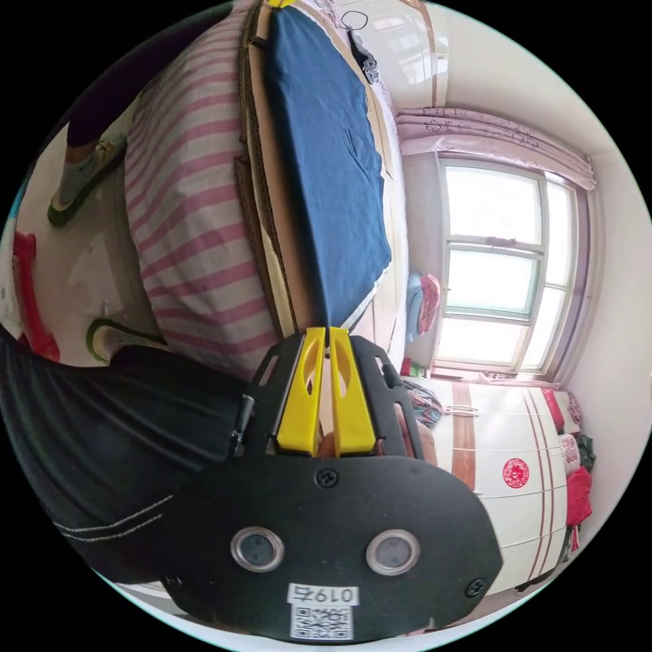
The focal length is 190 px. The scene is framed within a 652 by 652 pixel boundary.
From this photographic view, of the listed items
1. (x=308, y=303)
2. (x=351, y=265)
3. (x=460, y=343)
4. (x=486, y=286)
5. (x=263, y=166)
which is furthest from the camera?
(x=460, y=343)

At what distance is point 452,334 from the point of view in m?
3.248

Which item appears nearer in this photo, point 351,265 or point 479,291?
point 351,265

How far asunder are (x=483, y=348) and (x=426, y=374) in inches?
53.86

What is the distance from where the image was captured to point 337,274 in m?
0.301

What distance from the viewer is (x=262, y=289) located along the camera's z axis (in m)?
0.237

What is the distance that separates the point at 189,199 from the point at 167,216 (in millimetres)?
64

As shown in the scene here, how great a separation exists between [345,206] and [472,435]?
328.3 centimetres

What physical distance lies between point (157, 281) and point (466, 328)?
4117mm

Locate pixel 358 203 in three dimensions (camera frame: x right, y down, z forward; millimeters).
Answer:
(74, -269, 351)

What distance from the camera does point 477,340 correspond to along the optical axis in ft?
10.013

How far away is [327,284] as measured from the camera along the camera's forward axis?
27.1cm

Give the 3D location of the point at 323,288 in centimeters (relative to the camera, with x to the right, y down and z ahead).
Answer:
(0.0, -5.4, 24.5)

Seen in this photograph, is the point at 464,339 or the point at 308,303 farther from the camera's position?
the point at 464,339

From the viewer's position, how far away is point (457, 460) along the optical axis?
1.816 metres

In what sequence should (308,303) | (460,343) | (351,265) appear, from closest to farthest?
(308,303) < (351,265) < (460,343)

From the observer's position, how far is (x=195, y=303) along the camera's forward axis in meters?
0.241

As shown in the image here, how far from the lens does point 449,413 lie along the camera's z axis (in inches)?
96.50

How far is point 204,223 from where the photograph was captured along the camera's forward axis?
0.578 ft

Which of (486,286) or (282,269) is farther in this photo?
(486,286)

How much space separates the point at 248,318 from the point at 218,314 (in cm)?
4.5

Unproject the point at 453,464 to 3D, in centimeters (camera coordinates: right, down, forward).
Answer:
(167.9, 173.0, 179.0)

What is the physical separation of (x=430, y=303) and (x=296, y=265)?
102.05 inches
